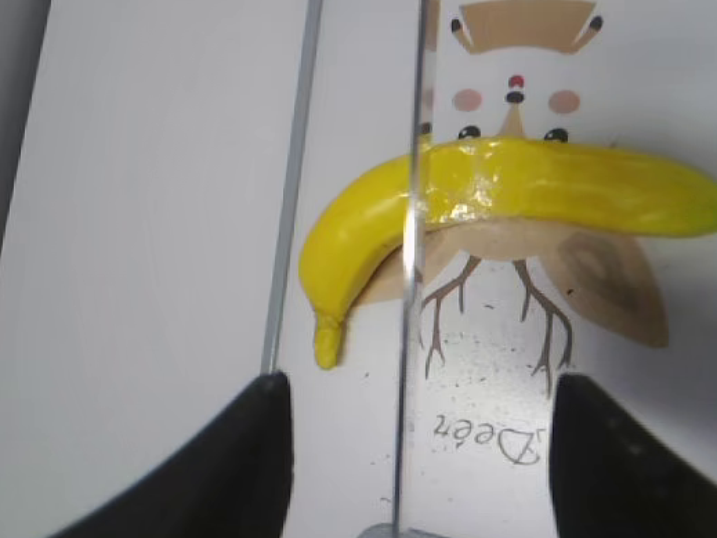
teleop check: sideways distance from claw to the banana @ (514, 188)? 3.9 cm right
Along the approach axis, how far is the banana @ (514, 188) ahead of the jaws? roughly 15.4 cm
